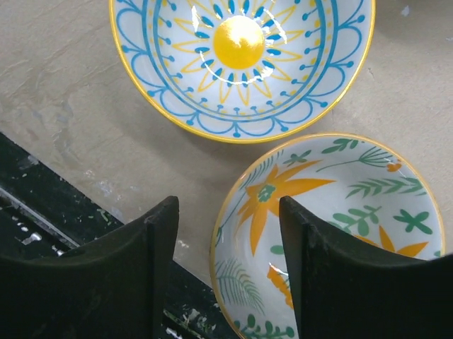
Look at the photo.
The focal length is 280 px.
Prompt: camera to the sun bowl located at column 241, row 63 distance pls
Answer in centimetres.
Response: 16.9

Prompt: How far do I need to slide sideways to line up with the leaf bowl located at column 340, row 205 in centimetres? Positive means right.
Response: +7.2

